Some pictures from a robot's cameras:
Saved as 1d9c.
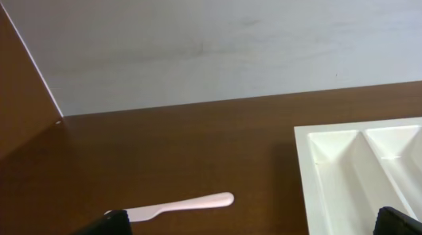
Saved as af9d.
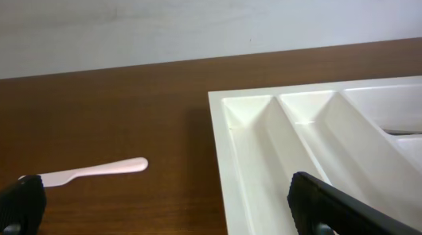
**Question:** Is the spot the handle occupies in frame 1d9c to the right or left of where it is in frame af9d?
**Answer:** right

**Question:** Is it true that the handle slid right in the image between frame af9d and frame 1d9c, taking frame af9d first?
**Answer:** yes

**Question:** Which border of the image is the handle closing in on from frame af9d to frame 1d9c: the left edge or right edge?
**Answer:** right edge

